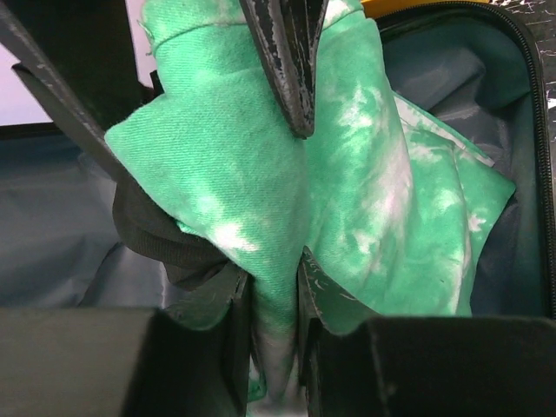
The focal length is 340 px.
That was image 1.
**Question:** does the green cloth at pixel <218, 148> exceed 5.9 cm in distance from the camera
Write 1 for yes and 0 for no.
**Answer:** 1

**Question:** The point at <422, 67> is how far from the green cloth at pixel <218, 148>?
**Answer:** 24.2 cm.

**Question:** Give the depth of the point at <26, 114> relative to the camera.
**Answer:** 45.6 cm.

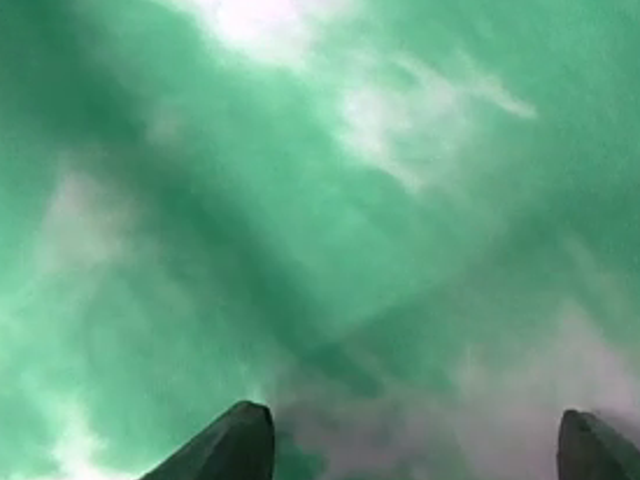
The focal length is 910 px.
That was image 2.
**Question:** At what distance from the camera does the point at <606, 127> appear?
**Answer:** 14.0 cm.

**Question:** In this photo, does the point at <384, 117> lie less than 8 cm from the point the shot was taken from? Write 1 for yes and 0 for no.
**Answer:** 0

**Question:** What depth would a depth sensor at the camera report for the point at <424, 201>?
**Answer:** 15.5 cm.

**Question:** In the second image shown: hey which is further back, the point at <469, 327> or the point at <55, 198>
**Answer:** The point at <55, 198>.

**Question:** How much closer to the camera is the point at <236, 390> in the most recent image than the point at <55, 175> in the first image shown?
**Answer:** 28.3 cm.

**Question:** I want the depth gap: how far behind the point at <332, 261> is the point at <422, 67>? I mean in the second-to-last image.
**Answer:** 10.7 cm.

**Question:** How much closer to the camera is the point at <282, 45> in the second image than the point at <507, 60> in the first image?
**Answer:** 4.7 cm.

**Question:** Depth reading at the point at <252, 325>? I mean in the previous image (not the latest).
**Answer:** 11.5 cm.

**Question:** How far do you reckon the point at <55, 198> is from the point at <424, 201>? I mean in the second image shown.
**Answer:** 7.1 cm.

